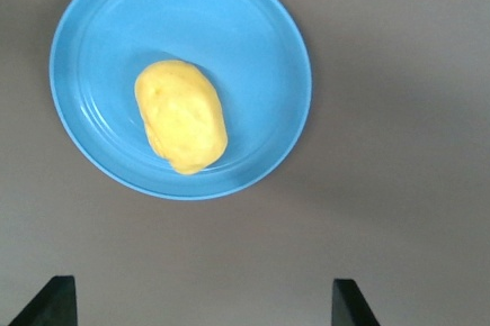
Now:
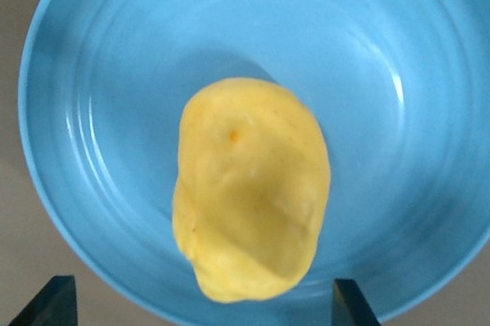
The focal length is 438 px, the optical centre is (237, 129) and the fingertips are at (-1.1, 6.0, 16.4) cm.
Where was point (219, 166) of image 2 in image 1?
[157, 108]
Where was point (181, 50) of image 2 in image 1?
[127, 56]
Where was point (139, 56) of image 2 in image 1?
[107, 64]
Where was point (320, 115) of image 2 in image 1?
[201, 64]
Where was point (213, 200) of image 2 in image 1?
[161, 124]
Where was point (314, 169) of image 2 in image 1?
[200, 93]
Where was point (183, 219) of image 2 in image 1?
[152, 138]
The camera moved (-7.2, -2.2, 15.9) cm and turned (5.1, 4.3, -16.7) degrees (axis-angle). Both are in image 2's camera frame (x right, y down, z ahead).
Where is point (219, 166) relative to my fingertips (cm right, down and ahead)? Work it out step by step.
In image 1: (157, 108)
Lens distortion: small
With the camera's turn undone = (157, 108) rotated by (-5.1, -4.3, 16.7) degrees = (127, 119)
Shift in x = 127 - 219 = -92 px
Pixels from centre = 127 - 237 = -110 px
Depth = (focal length * move right - pixels from centre * move ahead) / shift = (438 * (-7.2) - (-110) * 15.9) / (-92) = (-3153.6 - (-1749)) / (-92) = -1404.6 / (-92) = 15.3 cm
Right of the camera = (x - centre x) * depth / focal length = (219 - 237) * 15.3 / 438 = -0.6 cm
Down from the camera = (y - centre y) * depth / focal length = (166 - 129) * 15.3 / 438 = 1.3 cm
From the fingertips = (right, down, depth) - fingertips = (-0.6, 1.3, 15.3) - (-1.1, 6.0, 16.4) = (0.5, -4.7, -1.1) cm
Would the fingertips close on that exact spot? no
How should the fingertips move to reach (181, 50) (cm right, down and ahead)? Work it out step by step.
In image 1: (127, 56)
Lens distortion: small
With the camera's turn undone = (127, 56) rotated by (-5.1, -4.3, 16.7) degrees = (114, 61)
Shift in x = 114 - 181 = -67 px
Pixels from centre = 114 - 237 = -123 px
Depth = (focal length * move right - pixels from centre * move ahead) / shift = (438 * (-7.2) - (-123) * 15.9) / (-67) = (-3153.6 - (-1955.7)) / (-67) = -1197.9 / (-67) = 17.9 cm
Right of the camera = (x - centre x) * depth / focal length = (181 - 237) * 17.9 / 438 = -2.3 cm
Down from the camera = (y - centre y) * depth / focal length = (50 - 129) * 17.9 / 438 = -3.2 cm
From the fingertips = (right, down, depth) - fingertips = (-2.3, -3.2, 17.9) - (-1.1, 6.0, 16.4) = (-1.2, -9.2, 1.5) cm
Would the fingertips close on that exact spot? no
